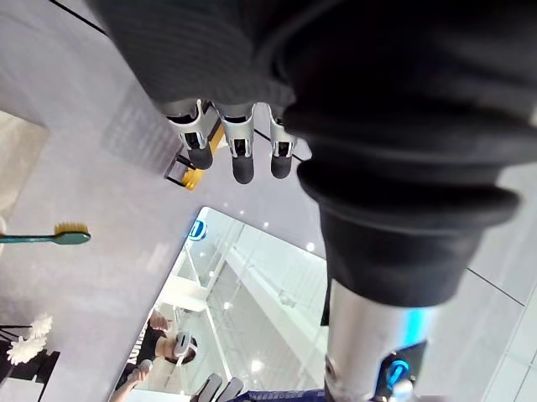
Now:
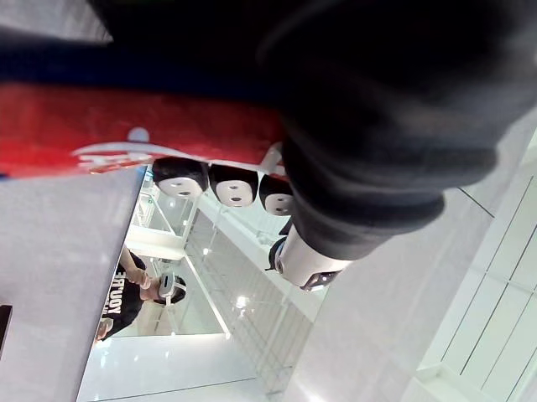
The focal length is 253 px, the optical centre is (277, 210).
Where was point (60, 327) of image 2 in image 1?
[91, 373]
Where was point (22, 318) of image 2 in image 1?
[64, 363]
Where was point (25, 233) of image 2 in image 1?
[83, 294]
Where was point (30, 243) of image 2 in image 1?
[85, 302]
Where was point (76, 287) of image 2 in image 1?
[109, 340]
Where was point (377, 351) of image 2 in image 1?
out of view
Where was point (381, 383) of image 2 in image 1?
out of view
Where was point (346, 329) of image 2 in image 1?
out of view
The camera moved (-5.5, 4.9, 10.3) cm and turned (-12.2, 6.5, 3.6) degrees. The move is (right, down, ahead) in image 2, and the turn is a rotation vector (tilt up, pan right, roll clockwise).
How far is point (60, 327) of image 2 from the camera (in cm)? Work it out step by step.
In image 1: (91, 373)
Lens distortion: small
Without the rotation = (91, 373) rotated by (12.2, -6.5, -3.6) degrees = (77, 327)
Parallax in x = 77 − 60 = 17 px
Pixels from centre = 77 − 277 = -200 px
Depth = (focal length × move right − pixels from centre × move ahead) / parallax = (253 × (-5.5) − (-200) × 10.3) / 17 = (-1391.5 − (-2060)) / 17 = 668.5 / 17 = 39.3 cm
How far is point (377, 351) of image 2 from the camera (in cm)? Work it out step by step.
In image 1: out of view, so can't triangulate
Estimated depth ≈ 96.2 cm
